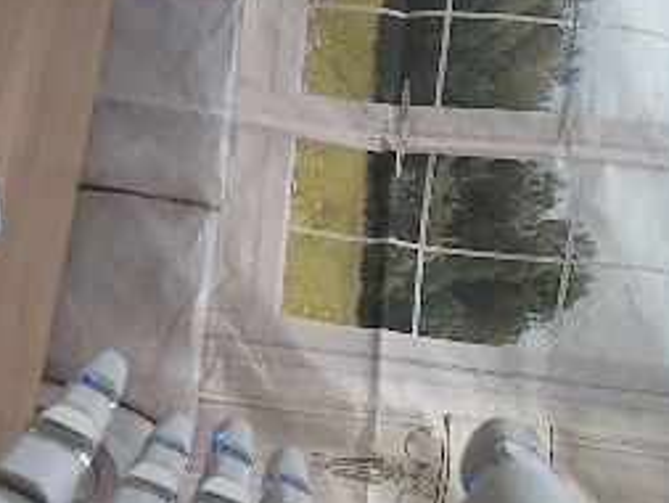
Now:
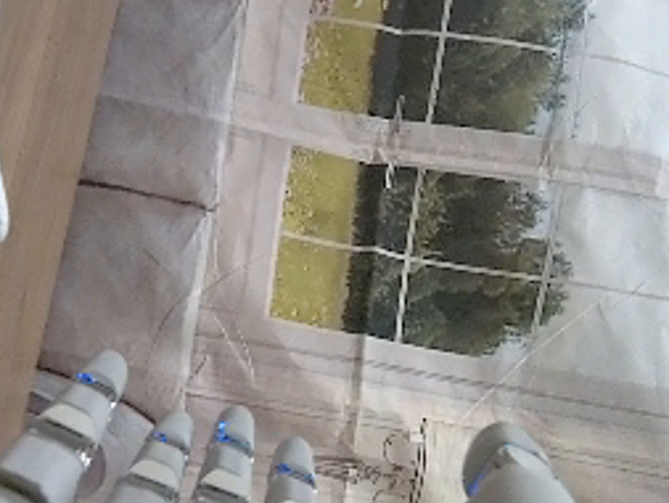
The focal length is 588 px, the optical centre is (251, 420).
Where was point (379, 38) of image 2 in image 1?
[382, 22]
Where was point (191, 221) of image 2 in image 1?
[196, 220]
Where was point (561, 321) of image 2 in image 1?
[587, 304]
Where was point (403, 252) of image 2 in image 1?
[416, 241]
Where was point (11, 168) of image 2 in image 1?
[4, 168]
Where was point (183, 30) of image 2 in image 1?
[180, 26]
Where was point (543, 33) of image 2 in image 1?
[553, 5]
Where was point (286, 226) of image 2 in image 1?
[294, 220]
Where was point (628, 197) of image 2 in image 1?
[651, 171]
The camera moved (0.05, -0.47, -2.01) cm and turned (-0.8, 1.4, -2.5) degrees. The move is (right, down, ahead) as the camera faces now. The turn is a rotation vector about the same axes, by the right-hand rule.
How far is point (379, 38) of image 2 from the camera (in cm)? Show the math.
Same point in image 1: (382, 22)
Lens distortion: small, but non-square pixels can throw off triangulation
Depth ≈ 55.6 cm
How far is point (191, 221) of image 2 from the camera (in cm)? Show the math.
Same point in image 1: (196, 220)
Lens distortion: small, but non-square pixels can throw off triangulation
Depth ≈ 53.4 cm
